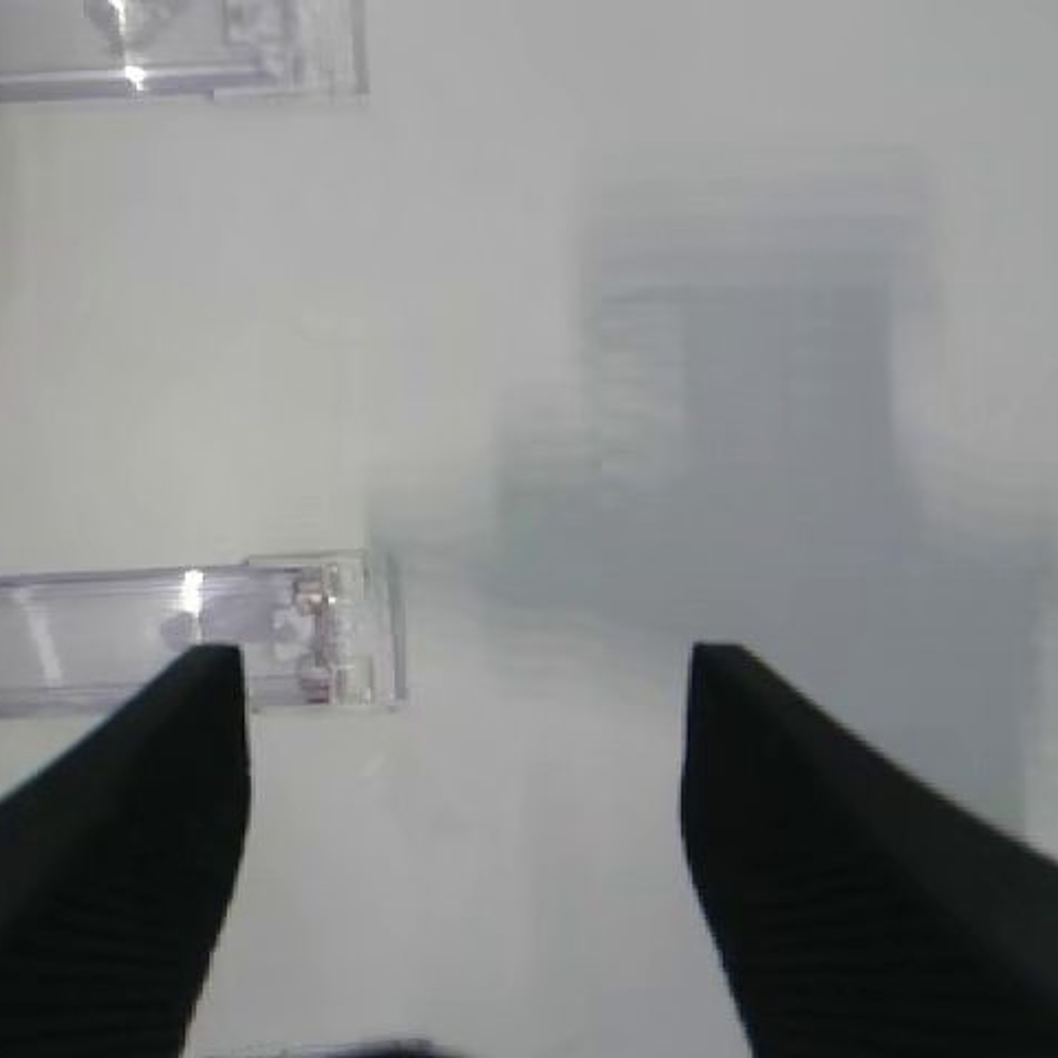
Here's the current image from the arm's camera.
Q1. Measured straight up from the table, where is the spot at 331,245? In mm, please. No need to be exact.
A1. approx. 0 mm

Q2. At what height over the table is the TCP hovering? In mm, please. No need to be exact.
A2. approx. 140 mm

